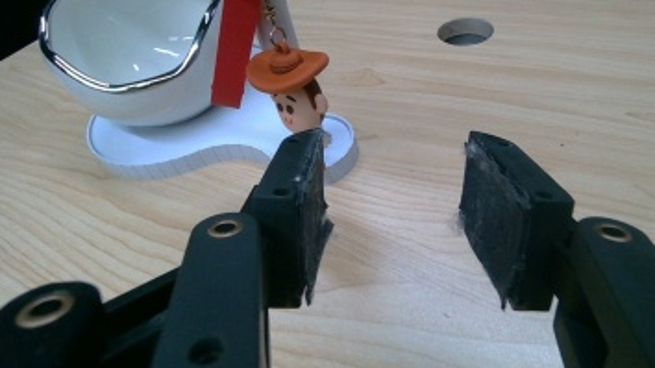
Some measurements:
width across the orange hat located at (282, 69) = 35 mm
